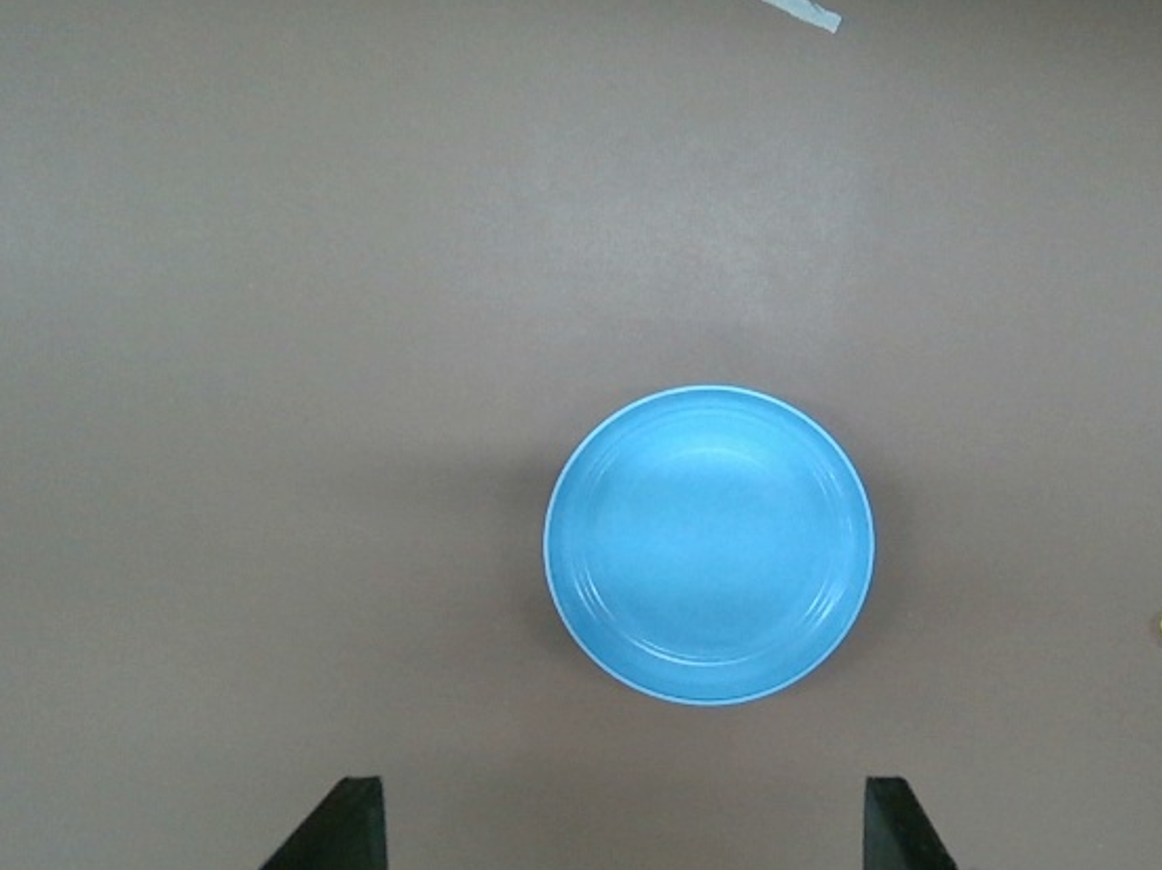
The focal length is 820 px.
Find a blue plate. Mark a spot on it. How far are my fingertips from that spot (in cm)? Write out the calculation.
Where the fingertips would meet: pixel (626, 794), depth ≈ 16.4 cm
Blue plate: pixel (709, 546), depth ≈ 51.0 cm
Forward = object depth - fingertip depth = 51.0 - 16.4 = 34.6 cm
Right of the fingertips ≈ 3.1 cm
Down from the fingertips ≈ -2.5 cm
Distance = √(forward² + right² + down²) = √(34.6² + 3.1² + (-2.5)²) = 34.8 cm
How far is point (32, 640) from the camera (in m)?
0.526
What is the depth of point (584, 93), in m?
0.461
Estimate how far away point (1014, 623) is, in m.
0.521
